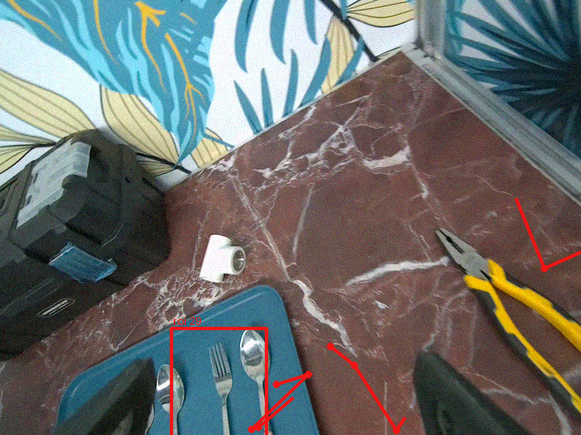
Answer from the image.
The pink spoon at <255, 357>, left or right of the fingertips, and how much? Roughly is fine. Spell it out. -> Left: thirty-five millimetres
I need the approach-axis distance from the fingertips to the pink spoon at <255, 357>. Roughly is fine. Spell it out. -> One hundred fifty-four millimetres
